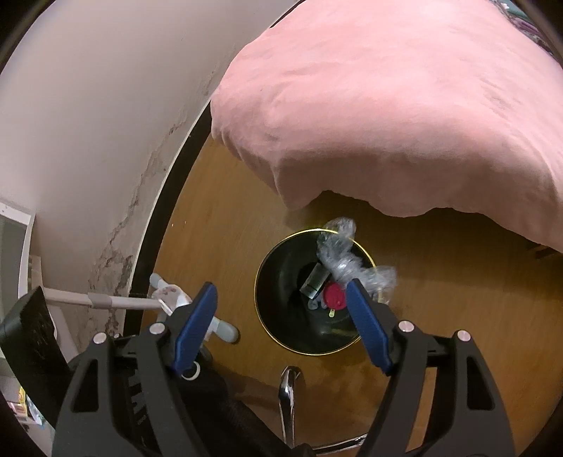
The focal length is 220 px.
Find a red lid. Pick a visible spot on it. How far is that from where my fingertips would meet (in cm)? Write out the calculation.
Where the fingertips would meet: at (285, 290), depth ≈ 12.9 cm
Red lid: at (333, 294), depth ≈ 53.7 cm
Ahead = object depth − fingertip depth = 53.7 − 12.9 = 40.8 cm
Right of the fingertips ≈ 12.9 cm
Down from the fingertips ≈ 13.0 cm
Straight-line distance = √(ahead² + right² + down²) = √(40.8² + 12.9² + 13.0²) = 44.7 cm
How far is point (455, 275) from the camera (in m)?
0.453
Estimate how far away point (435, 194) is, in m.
0.269
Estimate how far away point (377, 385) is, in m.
0.455
